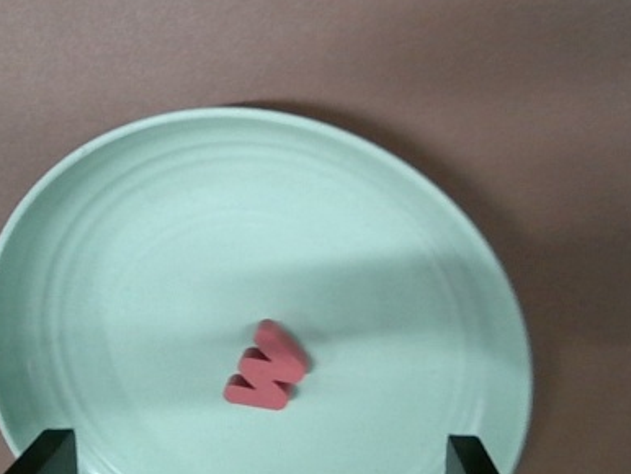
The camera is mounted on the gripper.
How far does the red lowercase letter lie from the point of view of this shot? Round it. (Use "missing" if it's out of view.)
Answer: Maybe 0.24 meters.
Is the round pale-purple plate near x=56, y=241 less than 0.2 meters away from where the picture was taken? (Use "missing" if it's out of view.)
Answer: missing
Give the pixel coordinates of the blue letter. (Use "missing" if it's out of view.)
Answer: missing
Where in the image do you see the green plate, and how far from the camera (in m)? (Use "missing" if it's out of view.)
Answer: x=134, y=255, 0.24 meters
